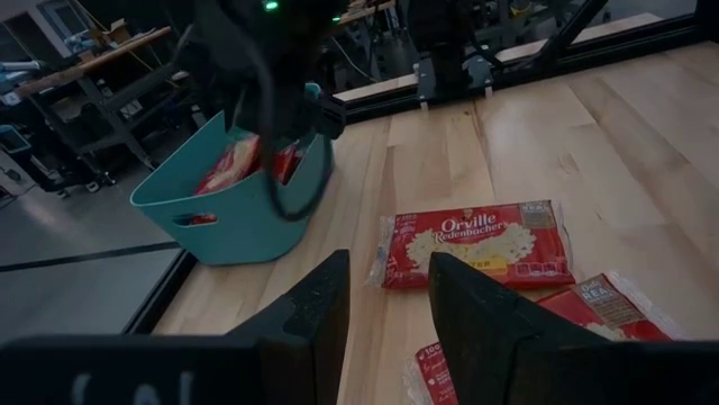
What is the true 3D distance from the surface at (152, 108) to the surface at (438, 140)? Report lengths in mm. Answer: My estimate is 3672 millimetres.
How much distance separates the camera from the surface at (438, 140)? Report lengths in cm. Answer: Around 53.6 centimetres.
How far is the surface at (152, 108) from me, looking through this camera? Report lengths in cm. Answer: About 343.0 centimetres.
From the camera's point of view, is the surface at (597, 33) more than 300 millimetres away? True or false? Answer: True
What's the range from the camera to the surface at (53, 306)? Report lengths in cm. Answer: That's 213.3 centimetres.
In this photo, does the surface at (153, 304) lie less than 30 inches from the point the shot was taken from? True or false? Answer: True
